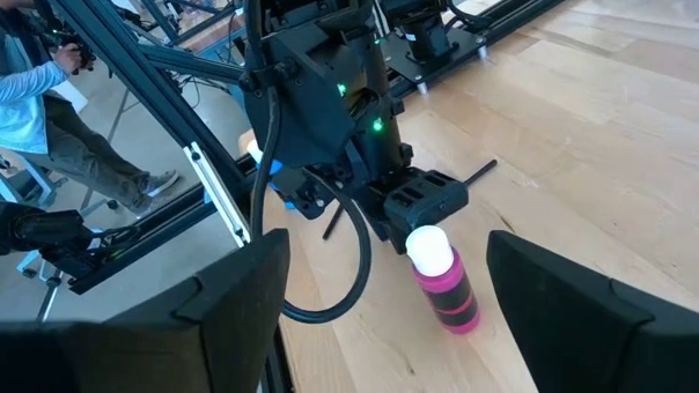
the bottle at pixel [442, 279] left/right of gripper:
Right
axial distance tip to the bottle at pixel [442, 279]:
11 cm
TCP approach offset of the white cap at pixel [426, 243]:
11 cm
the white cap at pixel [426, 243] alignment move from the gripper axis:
Right: 3 cm, then down: 6 cm
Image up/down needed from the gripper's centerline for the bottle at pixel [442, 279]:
Down
